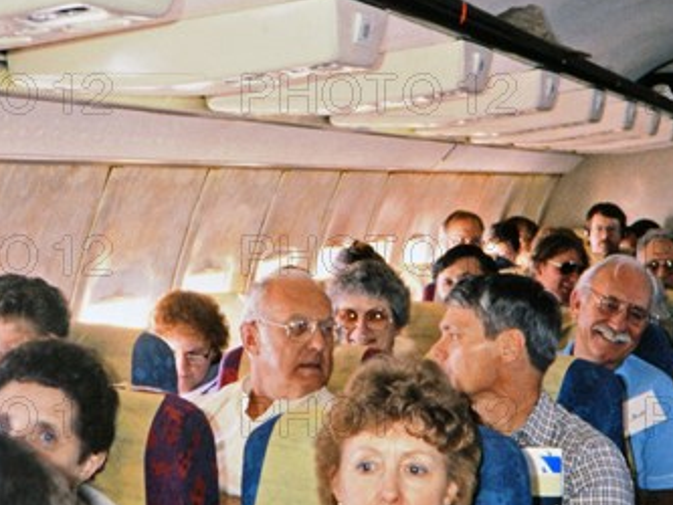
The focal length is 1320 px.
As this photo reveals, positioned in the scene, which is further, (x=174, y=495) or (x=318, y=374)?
(x=318, y=374)

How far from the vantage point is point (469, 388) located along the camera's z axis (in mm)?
3957

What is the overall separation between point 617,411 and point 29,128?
96.5 inches

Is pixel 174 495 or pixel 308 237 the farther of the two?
pixel 308 237

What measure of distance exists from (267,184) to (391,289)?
8.14ft

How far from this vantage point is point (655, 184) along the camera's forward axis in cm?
1524

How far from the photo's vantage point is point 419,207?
10.8 meters

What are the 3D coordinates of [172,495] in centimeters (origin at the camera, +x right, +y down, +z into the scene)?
(-41, 61, 330)

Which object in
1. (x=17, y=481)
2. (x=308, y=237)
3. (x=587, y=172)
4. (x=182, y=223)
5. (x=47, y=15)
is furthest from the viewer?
(x=587, y=172)

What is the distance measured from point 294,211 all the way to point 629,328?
3.52m

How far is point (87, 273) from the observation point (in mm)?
6218

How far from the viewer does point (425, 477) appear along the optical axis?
2763 millimetres

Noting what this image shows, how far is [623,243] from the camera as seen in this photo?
9.77 metres

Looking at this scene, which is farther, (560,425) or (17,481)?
(560,425)

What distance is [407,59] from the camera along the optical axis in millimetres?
4682

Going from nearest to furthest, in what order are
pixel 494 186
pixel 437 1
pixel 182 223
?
1. pixel 437 1
2. pixel 182 223
3. pixel 494 186

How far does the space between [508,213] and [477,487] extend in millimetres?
11404

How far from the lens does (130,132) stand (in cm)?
572

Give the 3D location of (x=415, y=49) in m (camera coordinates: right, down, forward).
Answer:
(0.28, -0.71, 4.66)

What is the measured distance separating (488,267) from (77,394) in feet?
13.4

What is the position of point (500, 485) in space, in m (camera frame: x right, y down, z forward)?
(0.38, 0.55, 3.05)

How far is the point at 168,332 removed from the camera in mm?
5526

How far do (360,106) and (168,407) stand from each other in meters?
2.19
